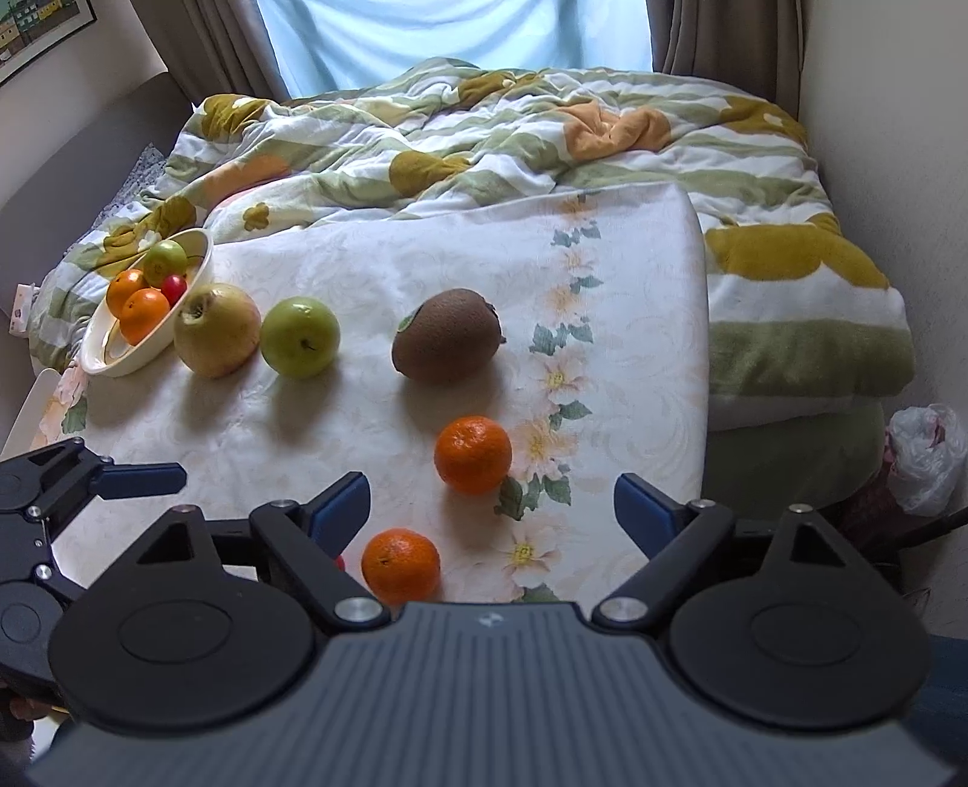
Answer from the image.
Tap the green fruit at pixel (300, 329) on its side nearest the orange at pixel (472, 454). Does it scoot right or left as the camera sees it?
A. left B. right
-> A
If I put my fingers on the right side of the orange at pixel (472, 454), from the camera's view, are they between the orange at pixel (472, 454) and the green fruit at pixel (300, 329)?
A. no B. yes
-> A
